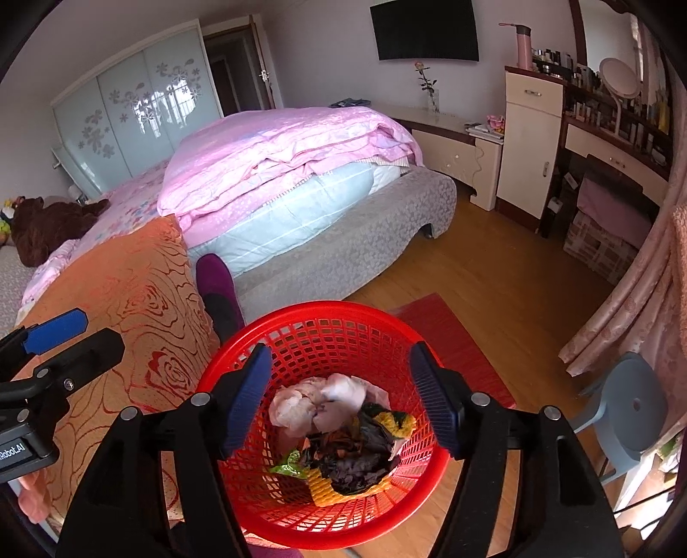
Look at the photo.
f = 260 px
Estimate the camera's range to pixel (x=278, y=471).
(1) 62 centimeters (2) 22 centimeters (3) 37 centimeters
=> (2)
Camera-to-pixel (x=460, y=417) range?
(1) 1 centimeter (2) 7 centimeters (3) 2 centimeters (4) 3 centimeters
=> (2)
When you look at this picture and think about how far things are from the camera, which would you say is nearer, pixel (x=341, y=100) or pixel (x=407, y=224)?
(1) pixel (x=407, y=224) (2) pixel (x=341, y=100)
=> (1)
